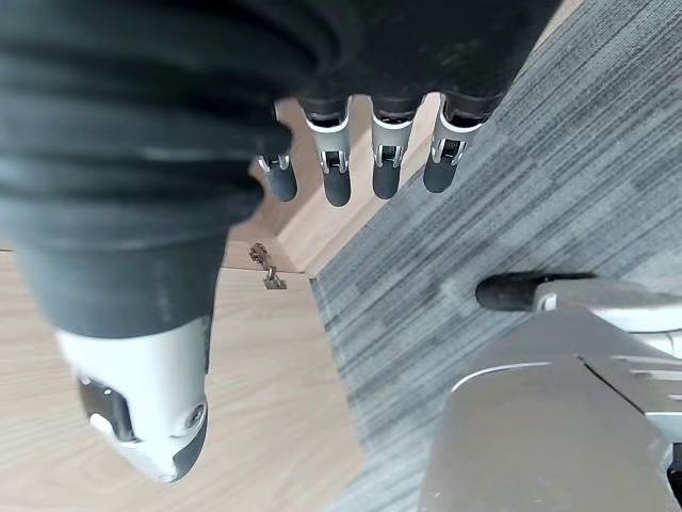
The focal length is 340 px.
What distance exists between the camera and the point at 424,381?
643 millimetres

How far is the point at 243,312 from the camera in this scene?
0.553m

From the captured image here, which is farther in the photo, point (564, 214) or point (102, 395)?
point (564, 214)

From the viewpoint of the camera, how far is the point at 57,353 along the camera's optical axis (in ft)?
1.093

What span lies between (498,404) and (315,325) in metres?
0.540

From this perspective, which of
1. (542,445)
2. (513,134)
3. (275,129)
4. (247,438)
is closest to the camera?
(275,129)

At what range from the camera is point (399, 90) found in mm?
74

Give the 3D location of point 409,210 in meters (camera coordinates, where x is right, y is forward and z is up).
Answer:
(0.167, 0.661, 0.118)

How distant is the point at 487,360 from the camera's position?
24.0cm

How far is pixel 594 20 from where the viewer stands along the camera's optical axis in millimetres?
509

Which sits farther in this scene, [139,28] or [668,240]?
[668,240]

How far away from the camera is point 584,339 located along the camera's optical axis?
0.241 meters

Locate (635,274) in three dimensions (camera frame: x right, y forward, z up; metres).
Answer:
(0.449, 0.484, -0.006)

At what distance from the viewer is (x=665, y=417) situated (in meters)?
0.138

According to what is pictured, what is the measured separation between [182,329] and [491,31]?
80mm

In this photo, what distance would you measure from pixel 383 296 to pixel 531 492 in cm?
57.2

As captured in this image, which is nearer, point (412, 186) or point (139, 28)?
point (139, 28)

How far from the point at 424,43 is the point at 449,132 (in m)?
0.079

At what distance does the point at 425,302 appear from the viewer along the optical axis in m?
0.642

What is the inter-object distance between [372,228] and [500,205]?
0.236m

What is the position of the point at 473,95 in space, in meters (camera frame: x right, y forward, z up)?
(0.036, 0.083, 0.043)

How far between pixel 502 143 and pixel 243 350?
54.9 cm

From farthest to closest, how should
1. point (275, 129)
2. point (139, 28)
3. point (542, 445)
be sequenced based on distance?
point (542, 445)
point (275, 129)
point (139, 28)
